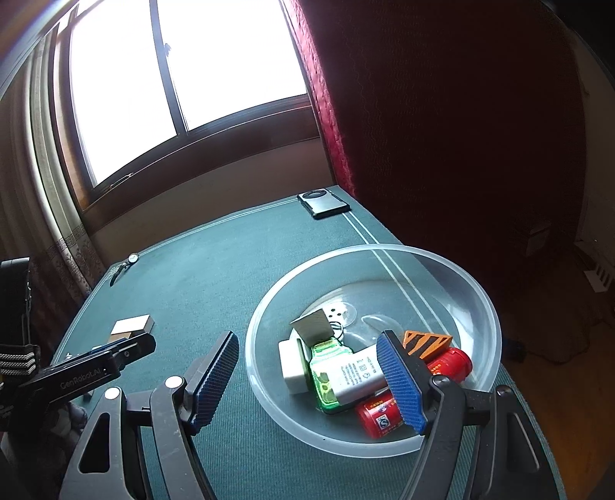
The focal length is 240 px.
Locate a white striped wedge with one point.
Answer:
[599, 280]

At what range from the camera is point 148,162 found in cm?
68.2

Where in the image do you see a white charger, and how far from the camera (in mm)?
(358, 375), 146 mm

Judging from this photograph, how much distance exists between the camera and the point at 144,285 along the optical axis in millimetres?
404

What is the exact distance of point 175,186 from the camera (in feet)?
2.22

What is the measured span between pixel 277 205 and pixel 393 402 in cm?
52.3

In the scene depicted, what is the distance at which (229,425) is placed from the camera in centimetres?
16.7

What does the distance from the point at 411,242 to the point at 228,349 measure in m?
0.59

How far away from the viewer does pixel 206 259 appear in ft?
1.38

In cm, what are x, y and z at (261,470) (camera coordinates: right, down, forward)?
(-3.7, 15.4, 13.1)

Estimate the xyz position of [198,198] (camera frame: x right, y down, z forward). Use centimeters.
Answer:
(-37.3, -24.4, 71.1)

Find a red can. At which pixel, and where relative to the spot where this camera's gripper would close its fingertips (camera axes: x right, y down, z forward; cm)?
[450, 363], offset (10.3, 3.1, 1.2)

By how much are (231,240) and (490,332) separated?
45.1cm

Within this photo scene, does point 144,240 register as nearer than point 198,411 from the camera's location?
No

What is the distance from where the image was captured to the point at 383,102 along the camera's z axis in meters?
0.40

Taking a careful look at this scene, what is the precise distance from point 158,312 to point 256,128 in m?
0.60

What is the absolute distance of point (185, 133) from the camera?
67.2 cm

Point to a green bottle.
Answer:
(323, 380)

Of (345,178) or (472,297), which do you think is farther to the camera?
(345,178)

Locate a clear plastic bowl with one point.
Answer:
[477, 292]

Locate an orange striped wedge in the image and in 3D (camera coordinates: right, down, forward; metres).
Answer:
[427, 342], at (0.093, 0.056, 0.163)

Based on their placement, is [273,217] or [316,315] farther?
[273,217]

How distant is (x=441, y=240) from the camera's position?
602 mm
